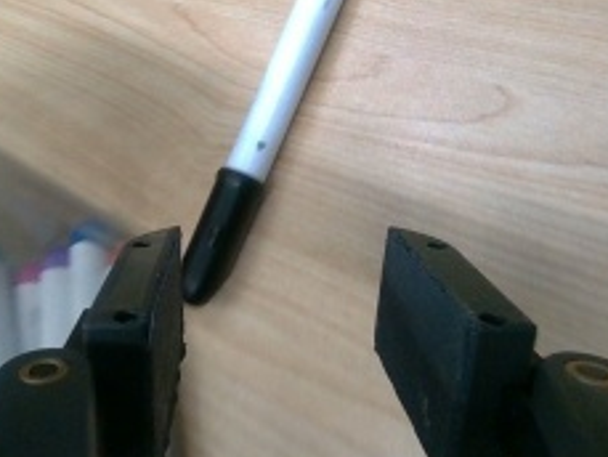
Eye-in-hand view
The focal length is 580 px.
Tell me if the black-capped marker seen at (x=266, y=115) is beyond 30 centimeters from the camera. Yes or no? No.
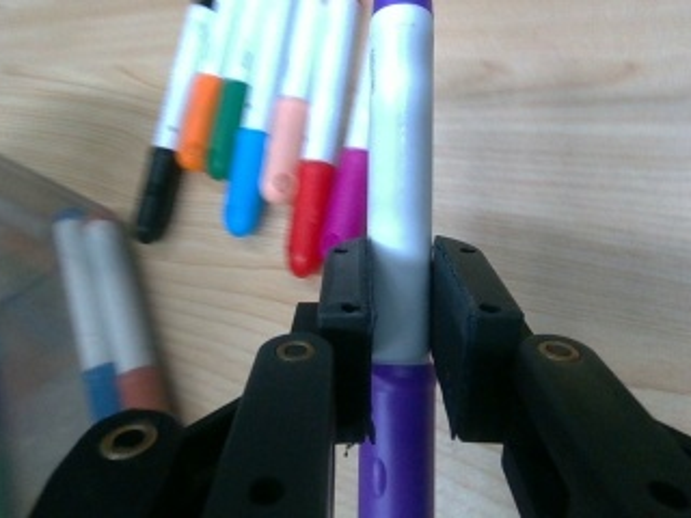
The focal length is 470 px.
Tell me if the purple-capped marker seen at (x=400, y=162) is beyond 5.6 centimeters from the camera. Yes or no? Yes.
